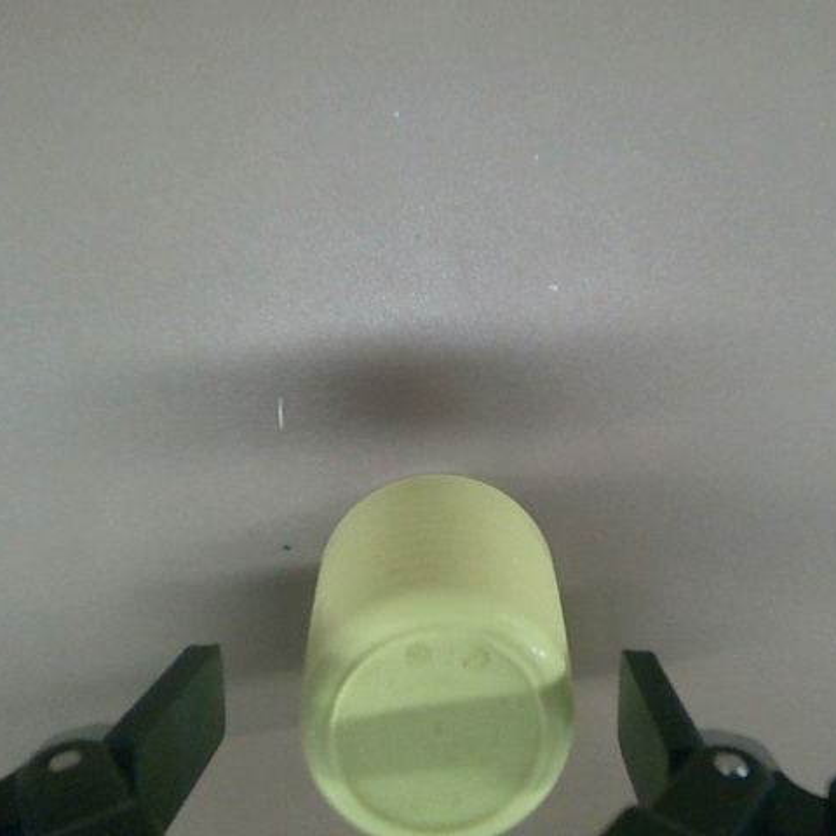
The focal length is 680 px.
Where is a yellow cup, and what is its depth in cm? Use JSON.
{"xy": [439, 683], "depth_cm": 13.1}
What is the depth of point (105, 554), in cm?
20.8
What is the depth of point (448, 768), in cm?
13.4
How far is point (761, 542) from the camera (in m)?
0.221
